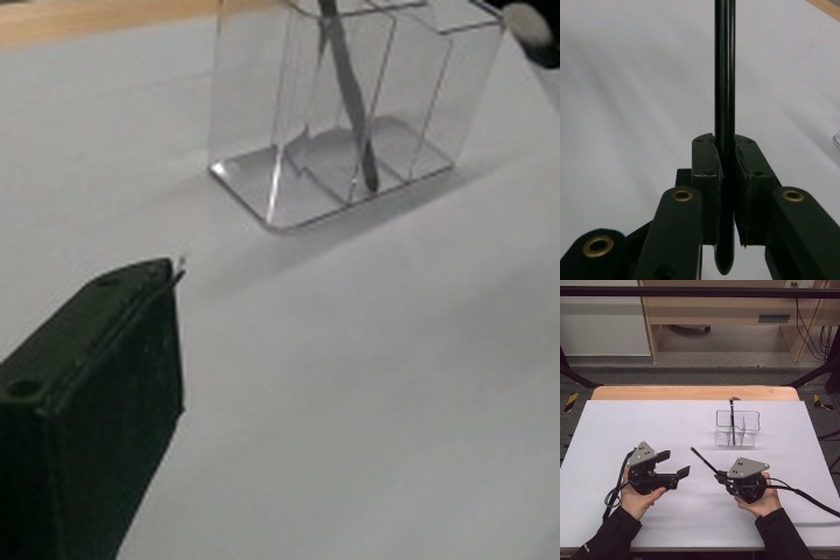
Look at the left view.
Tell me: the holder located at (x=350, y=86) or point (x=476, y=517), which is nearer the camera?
point (x=476, y=517)
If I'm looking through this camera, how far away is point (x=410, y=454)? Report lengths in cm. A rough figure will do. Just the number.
23
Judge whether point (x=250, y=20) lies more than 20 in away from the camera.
Nope.
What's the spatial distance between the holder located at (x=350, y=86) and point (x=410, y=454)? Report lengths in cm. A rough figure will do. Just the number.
14
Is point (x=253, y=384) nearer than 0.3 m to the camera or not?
Yep.
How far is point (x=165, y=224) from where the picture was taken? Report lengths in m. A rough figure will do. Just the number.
0.30
